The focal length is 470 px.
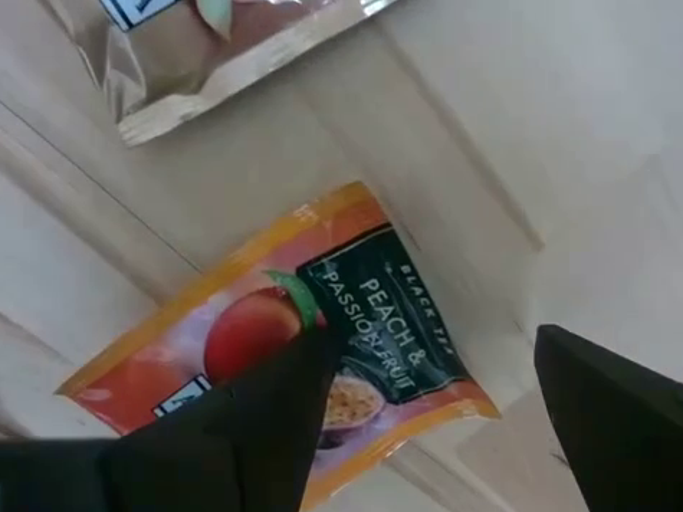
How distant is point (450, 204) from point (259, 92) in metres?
0.037

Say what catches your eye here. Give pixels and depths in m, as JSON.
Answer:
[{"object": "beige sachet", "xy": [213, 56], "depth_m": 0.071}, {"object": "orange peach sachet", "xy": [355, 322], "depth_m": 0.088}]

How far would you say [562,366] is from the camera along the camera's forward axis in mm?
88

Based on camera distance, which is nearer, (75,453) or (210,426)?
(75,453)

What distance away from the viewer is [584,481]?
0.265 ft

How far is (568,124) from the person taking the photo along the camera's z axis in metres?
0.077

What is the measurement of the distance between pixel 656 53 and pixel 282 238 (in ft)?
0.232

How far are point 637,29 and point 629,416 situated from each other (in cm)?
6.2

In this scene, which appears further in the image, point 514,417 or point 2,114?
point 514,417

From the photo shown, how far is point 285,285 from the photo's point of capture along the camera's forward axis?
3.36 inches

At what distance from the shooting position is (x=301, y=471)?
0.087 m

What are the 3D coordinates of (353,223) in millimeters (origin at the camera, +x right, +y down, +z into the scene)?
(2, -6, 82)

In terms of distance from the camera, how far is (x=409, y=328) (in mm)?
90

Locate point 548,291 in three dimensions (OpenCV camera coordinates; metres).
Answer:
(0.041, 0.007, 0.090)

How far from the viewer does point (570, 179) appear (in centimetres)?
8.1

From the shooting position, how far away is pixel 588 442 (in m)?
0.079

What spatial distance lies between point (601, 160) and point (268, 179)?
0.059 m

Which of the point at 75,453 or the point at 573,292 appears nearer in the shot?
the point at 75,453
